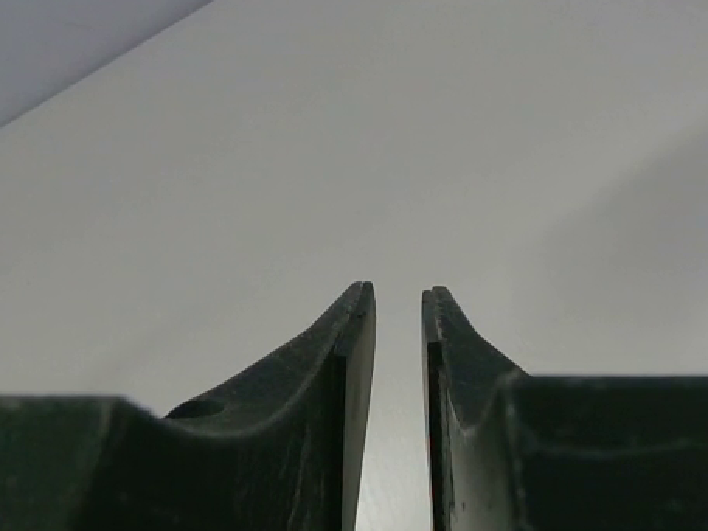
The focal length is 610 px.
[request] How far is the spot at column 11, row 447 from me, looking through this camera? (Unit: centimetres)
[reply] 3.6 centimetres
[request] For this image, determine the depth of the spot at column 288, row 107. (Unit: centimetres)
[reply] 48.0 centimetres
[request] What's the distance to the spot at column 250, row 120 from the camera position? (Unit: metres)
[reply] 0.490 metres
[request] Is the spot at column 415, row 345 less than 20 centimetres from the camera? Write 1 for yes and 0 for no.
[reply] 0
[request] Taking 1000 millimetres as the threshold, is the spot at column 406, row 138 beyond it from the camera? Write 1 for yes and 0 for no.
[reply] 0
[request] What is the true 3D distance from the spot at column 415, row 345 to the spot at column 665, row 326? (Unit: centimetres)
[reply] 13.4 centimetres
